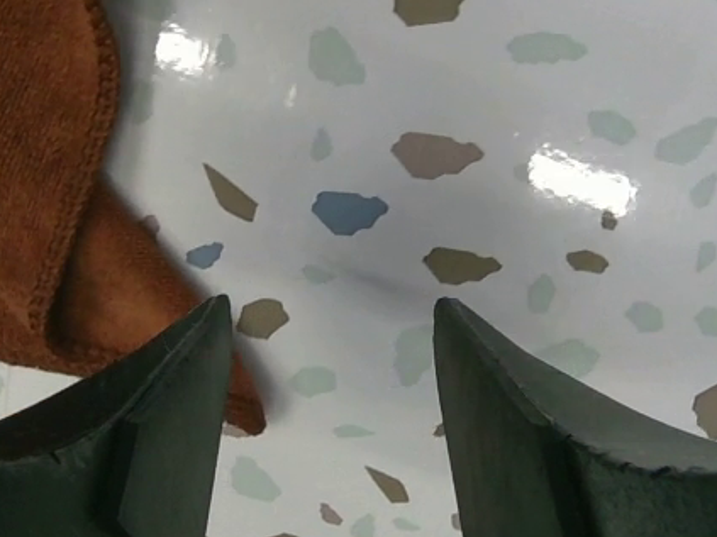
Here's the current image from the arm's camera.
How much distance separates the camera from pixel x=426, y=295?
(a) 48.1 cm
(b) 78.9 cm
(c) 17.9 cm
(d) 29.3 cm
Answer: c
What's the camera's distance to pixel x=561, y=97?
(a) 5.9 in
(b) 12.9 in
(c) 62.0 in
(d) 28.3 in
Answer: a
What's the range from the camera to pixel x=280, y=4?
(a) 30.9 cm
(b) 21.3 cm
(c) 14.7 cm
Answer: c
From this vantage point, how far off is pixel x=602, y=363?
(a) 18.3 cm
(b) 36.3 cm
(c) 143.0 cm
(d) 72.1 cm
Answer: a
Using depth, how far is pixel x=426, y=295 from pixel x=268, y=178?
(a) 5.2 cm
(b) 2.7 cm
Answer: a
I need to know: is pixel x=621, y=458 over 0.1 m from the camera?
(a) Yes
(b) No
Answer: b
